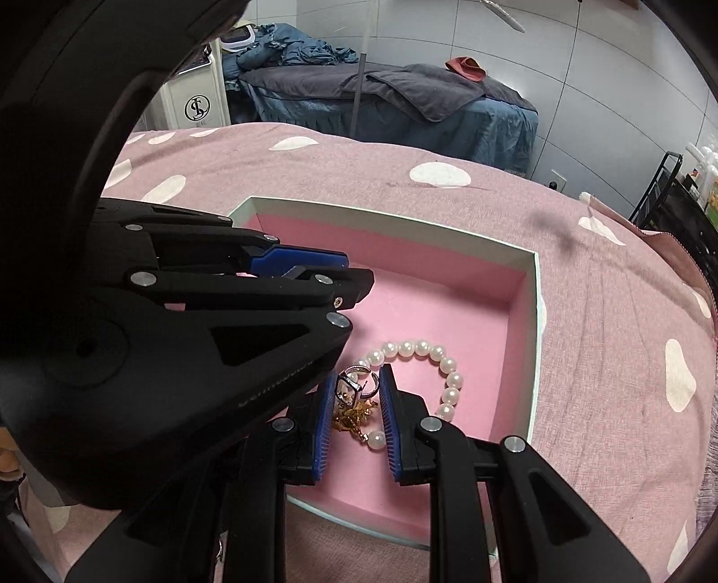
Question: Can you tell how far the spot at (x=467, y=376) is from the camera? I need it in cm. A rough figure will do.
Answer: 14 centimetres.

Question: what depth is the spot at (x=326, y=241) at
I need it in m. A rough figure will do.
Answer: 0.19 metres.

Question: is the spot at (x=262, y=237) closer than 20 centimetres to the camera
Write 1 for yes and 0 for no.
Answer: 1

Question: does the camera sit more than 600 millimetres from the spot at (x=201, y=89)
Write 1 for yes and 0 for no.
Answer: 1

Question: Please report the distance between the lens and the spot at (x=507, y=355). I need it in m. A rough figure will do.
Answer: 0.14 metres.

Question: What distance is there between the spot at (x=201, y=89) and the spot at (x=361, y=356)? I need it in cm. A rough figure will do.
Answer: 146 centimetres.

